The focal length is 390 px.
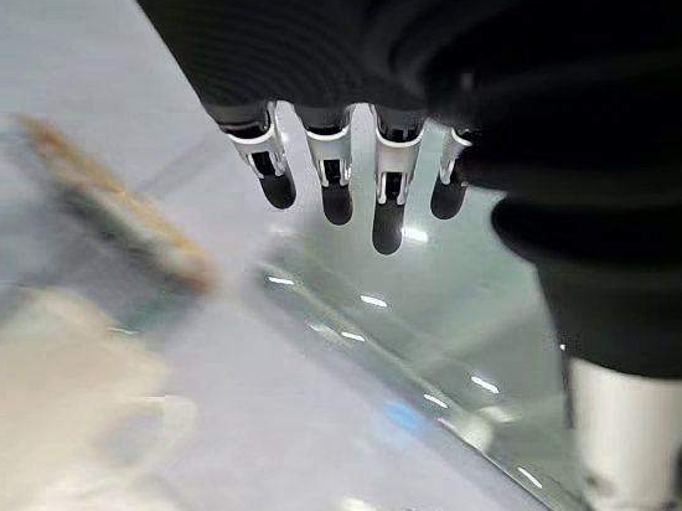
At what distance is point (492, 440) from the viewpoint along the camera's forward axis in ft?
1.807

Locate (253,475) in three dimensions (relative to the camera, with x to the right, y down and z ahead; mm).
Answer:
(-108, 275, 484)

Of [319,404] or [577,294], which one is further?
[319,404]

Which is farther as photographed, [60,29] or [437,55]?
[60,29]

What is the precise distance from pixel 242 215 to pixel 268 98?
59.1cm

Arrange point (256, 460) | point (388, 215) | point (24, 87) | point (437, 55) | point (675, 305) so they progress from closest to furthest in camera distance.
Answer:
point (437, 55) → point (675, 305) → point (388, 215) → point (256, 460) → point (24, 87)

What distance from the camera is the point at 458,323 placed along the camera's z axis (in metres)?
0.619

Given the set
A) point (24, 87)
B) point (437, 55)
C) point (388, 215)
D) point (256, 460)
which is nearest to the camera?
point (437, 55)

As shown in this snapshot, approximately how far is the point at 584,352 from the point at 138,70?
0.819 metres

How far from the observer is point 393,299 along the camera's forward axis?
621 millimetres

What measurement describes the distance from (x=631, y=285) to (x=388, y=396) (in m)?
0.537

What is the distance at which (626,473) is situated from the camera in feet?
0.370

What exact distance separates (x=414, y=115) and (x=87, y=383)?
0.551 m

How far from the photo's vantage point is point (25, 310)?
1.711 ft

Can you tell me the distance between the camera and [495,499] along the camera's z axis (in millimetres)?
517

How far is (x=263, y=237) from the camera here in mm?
634

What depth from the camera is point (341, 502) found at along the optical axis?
486mm

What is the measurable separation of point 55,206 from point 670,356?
2.297 ft

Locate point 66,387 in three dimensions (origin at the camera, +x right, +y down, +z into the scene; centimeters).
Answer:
(-33.0, 16.0, 49.2)

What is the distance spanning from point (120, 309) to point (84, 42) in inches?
19.20

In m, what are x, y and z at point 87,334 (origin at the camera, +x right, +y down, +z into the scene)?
(-0.322, 0.102, 0.522)

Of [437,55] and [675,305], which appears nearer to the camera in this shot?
[437,55]

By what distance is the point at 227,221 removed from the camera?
633 mm
